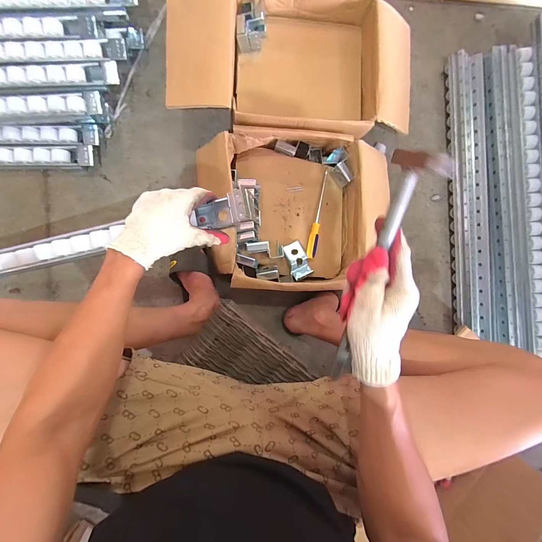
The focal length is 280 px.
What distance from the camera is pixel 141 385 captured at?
1.291 feet

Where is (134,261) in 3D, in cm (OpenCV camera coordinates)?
(-17.7, -1.3, 36.8)

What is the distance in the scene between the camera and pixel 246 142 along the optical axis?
630 millimetres

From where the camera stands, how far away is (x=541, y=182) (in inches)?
28.01

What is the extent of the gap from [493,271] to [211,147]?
0.795 metres

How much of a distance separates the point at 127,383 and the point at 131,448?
0.079 m

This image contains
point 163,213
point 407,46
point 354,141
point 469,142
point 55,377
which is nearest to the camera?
point 55,377

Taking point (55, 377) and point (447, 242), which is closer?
point (55, 377)

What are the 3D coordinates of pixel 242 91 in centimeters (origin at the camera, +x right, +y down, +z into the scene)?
(-6.8, -42.6, 67.2)

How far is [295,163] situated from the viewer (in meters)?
0.679

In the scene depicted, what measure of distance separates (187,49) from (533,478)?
1129mm

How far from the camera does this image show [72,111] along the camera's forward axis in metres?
0.583

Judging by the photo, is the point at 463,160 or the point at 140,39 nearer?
the point at 140,39

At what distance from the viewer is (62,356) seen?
0.306m

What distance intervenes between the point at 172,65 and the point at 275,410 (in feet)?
2.254

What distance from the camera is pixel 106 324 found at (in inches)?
13.31

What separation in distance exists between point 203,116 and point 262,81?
16.5 centimetres

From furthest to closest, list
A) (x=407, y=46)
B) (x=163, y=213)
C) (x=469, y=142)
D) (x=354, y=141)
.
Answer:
(x=469, y=142), (x=407, y=46), (x=354, y=141), (x=163, y=213)

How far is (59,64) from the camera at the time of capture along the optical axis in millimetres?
585

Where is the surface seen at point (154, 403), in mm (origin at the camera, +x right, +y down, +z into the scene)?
(-161, 182, 390)

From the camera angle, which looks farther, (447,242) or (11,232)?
(447,242)

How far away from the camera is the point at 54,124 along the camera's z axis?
24.18 inches

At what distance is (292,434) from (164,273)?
459 millimetres
